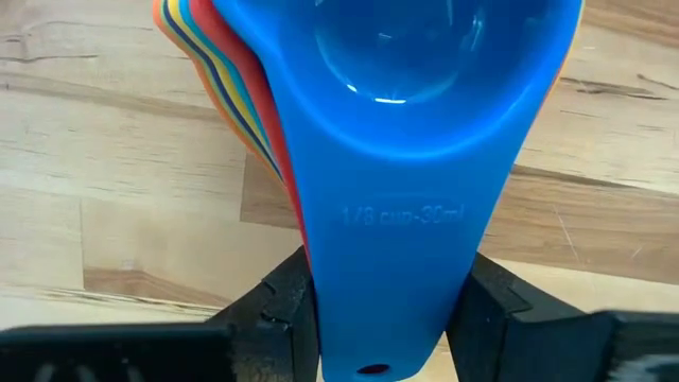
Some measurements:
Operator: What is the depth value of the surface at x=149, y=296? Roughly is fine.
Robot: 16 cm
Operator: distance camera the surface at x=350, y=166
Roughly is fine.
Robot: 6 cm
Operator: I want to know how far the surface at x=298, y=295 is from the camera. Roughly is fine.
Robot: 7 cm
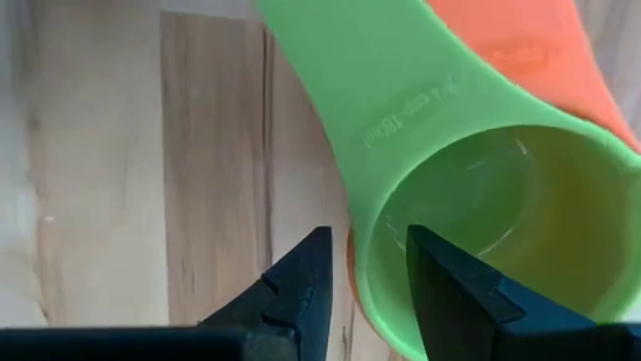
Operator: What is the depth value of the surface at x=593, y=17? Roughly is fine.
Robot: 14 cm
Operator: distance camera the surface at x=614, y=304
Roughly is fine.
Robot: 11 cm
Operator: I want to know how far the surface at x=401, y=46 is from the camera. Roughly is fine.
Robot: 9 cm
